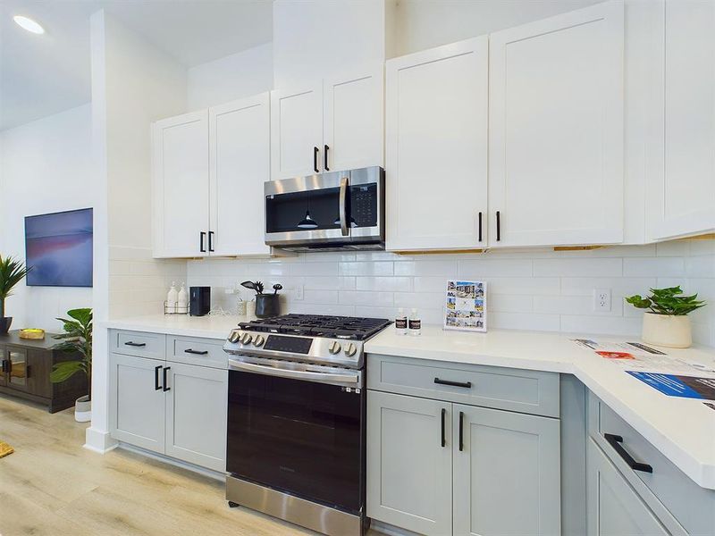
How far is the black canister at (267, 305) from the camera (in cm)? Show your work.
Endpoints: (255, 305), (280, 305)
Physical span ~ 18.4 cm
Apparent span = 280 - 255 = 25 px
Focal length ~ 330 px
Distance from the camera = focal length * physical span / apparent span = 330 * 18.4 / 25 = 242.9 cm
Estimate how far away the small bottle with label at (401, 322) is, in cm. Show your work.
Endpoints: (401, 307), (400, 334)
Physical span ~ 14.2 cm
Apparent span = sqrt((401 - 400)**2 + (334 - 307)**2) = 27 px
Distance from the camera = focal length * physical span / apparent span = 330 * 14.2 / 27 = 173.6 cm
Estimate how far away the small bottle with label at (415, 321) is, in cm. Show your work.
Endpoints: (414, 308), (414, 335)
Physical span ~ 14.1 cm
Apparent span = 335 - 308 = 27 px
Distance from the camera = focal length * physical span / apparent span = 330 * 14.1 / 27 = 172.3 cm
